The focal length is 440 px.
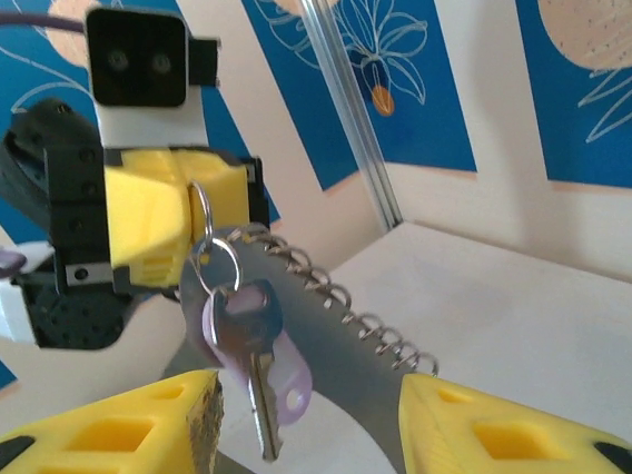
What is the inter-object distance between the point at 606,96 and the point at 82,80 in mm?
718

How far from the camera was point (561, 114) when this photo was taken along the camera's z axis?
0.544m

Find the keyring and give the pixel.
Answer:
[247,321]

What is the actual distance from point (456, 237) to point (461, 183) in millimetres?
112

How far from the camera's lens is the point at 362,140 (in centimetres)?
91.1

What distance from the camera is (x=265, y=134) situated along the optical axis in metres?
0.831

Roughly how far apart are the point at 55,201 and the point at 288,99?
69.8 cm

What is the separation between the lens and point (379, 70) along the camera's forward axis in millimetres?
783

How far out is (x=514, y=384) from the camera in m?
0.507

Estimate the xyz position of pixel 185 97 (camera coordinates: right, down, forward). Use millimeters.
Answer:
(-63, -67, 207)

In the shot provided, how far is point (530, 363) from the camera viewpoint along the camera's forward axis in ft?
1.715

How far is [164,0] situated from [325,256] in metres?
0.564

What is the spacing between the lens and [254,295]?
4.92 inches

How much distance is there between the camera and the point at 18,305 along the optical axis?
278 mm

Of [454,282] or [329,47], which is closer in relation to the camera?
[454,282]

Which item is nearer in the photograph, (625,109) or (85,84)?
(625,109)

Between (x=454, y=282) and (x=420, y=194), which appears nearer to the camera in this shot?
(x=454, y=282)

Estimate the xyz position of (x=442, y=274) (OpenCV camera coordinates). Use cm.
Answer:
(21.2, 6.3, 74.1)
